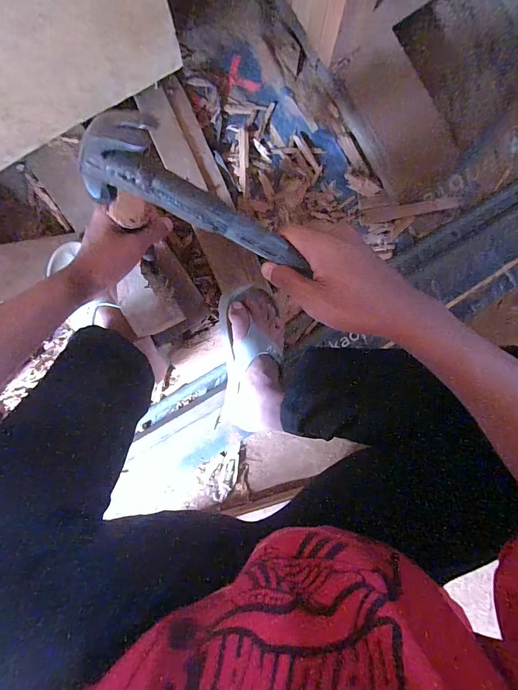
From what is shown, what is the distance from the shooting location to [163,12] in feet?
1.70

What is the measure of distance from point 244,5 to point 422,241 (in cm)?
53.3

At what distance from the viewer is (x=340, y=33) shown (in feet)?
2.05

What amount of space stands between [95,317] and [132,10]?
17.31 inches

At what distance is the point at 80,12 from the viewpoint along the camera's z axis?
465 mm

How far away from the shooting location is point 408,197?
68.8 cm

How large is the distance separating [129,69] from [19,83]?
0.537ft

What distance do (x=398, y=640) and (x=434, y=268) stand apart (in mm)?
649

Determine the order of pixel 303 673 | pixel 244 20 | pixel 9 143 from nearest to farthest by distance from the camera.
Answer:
pixel 303 673 → pixel 9 143 → pixel 244 20

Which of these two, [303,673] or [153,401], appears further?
[153,401]

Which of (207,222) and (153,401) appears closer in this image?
(207,222)

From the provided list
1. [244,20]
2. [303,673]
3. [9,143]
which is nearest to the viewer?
[303,673]

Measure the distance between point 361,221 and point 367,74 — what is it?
0.830 ft

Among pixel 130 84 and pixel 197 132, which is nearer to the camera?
pixel 130 84

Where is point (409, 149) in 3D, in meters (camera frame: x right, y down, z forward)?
(0.287, -0.372, 0.679)

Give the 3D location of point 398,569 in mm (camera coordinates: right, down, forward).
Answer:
(123, 199, 315)

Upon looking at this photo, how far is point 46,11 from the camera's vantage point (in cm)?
44.3

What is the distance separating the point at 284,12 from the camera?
2.055 feet

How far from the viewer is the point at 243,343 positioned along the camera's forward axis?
60.9 centimetres

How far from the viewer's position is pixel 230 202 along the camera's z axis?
2.305ft

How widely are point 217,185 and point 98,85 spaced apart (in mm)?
237

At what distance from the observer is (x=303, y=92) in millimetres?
688

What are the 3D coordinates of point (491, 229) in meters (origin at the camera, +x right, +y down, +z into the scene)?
(0.461, -0.230, 0.706)
